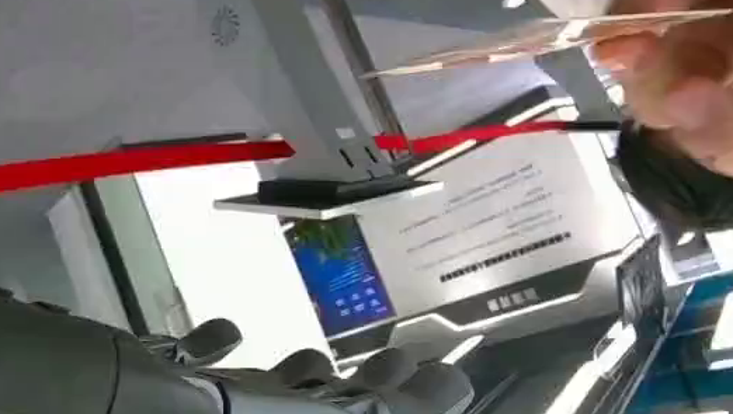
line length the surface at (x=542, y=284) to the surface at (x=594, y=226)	0.98 m
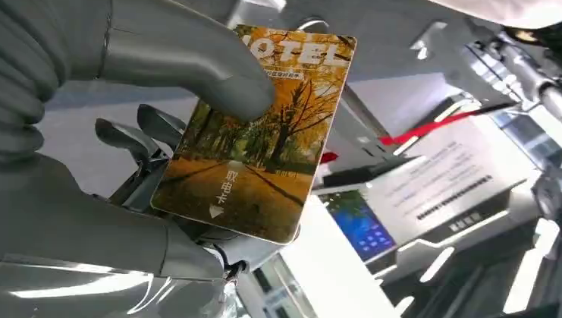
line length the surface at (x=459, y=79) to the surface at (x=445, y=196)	5.09 m
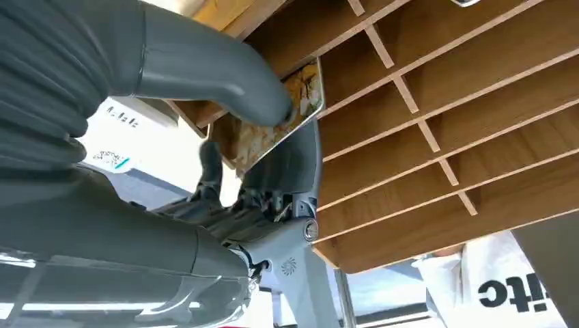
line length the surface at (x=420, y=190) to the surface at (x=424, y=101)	0.06 m
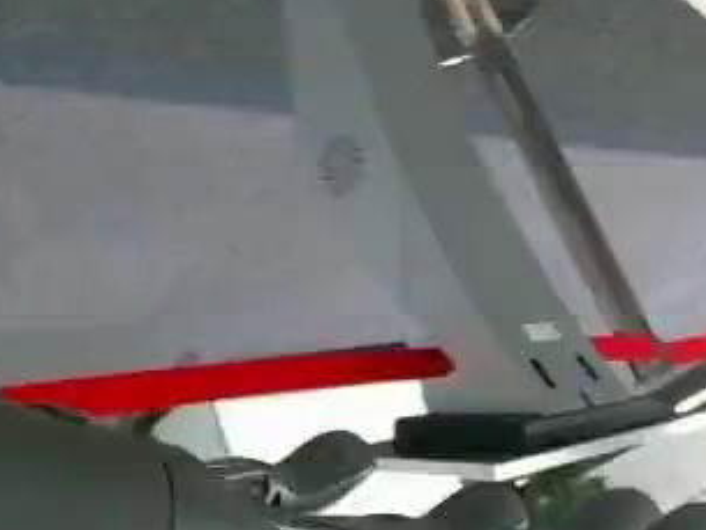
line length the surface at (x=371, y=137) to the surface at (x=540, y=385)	0.43 m
